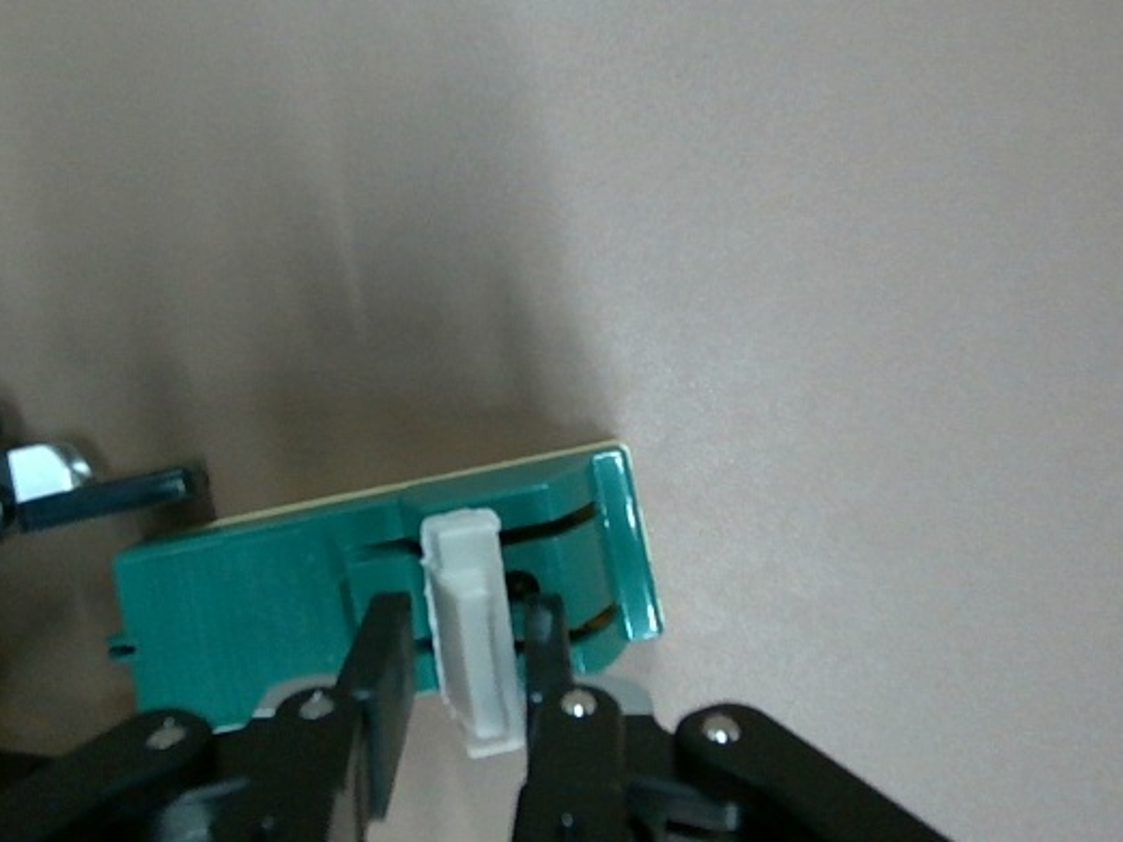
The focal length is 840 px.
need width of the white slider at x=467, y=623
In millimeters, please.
It measures about 15 millimeters.
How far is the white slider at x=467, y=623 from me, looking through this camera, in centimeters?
Roughly 15.1 centimeters from the viewpoint.
